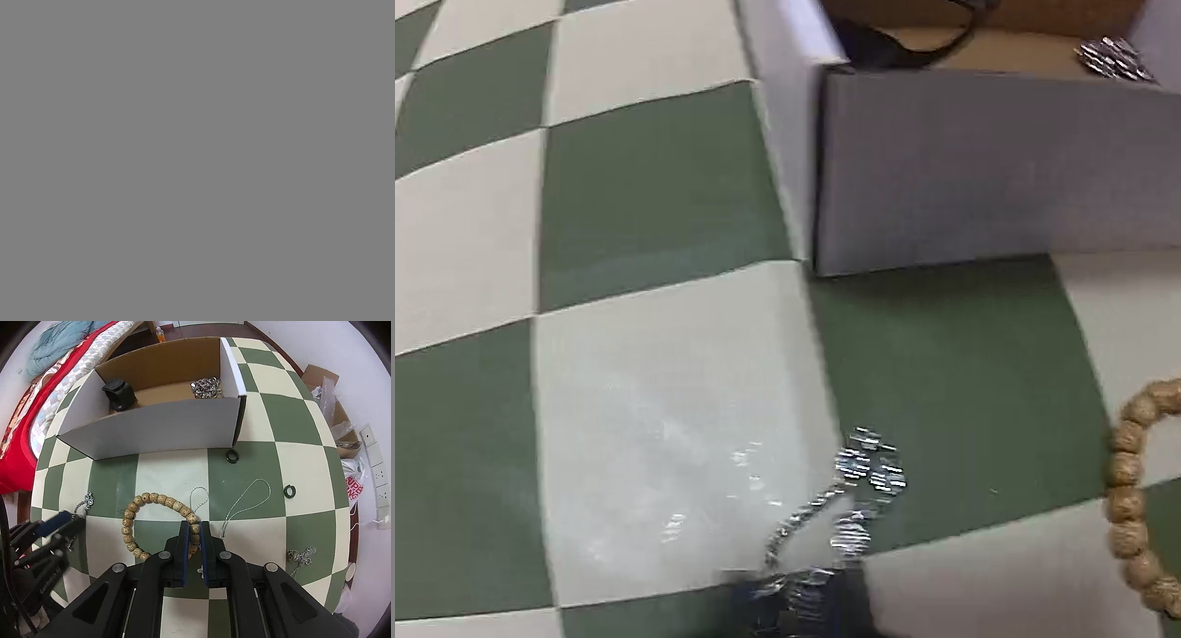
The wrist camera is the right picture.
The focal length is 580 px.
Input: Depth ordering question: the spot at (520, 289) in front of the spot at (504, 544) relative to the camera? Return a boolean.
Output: False
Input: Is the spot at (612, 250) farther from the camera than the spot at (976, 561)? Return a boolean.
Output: True
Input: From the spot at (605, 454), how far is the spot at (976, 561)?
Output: 95 millimetres.
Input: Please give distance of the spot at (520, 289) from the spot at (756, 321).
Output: 72 millimetres.
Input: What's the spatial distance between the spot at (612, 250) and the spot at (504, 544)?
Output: 88 millimetres.
